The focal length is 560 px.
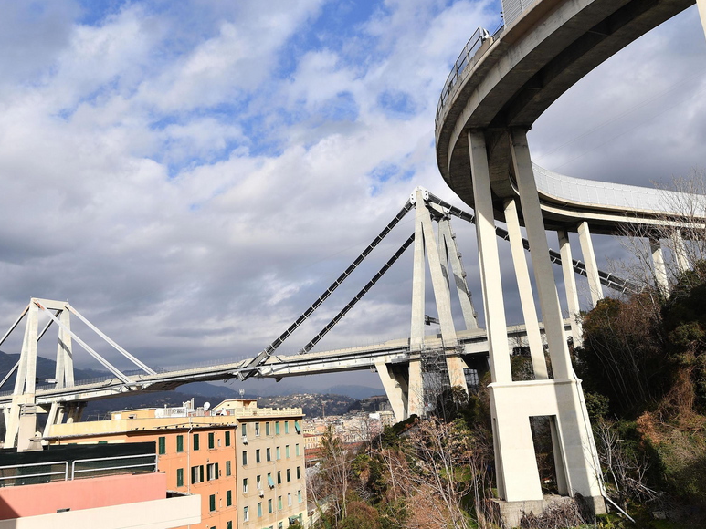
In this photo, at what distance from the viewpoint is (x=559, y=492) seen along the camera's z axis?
21.5m

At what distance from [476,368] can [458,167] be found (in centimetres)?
2260

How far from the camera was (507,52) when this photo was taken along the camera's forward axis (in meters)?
19.3

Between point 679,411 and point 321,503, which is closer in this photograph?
point 679,411

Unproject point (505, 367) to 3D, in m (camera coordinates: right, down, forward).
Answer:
(5.71, 3.86, 21.46)

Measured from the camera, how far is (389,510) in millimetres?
25955

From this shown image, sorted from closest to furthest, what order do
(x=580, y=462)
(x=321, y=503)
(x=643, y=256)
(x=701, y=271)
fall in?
(x=580, y=462) → (x=701, y=271) → (x=643, y=256) → (x=321, y=503)

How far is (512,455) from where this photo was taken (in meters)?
20.1

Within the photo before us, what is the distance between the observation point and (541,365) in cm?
2297

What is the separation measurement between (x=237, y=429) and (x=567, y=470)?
87.9 ft

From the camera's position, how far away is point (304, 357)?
56.2 meters

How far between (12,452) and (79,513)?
165 cm

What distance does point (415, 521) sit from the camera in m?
21.3

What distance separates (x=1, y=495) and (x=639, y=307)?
3042 cm

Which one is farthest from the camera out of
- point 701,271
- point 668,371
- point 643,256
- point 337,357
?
point 337,357

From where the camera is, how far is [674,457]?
19.8 metres

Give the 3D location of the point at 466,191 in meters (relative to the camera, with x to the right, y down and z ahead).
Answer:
(5.66, -3.65, 28.53)

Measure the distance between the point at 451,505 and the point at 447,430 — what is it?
10.1 meters

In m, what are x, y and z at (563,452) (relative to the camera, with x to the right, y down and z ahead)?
(7.55, 6.77, 20.62)

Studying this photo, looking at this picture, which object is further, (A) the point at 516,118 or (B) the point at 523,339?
(B) the point at 523,339

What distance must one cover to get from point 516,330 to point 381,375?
1140cm

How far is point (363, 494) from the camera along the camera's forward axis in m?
32.7
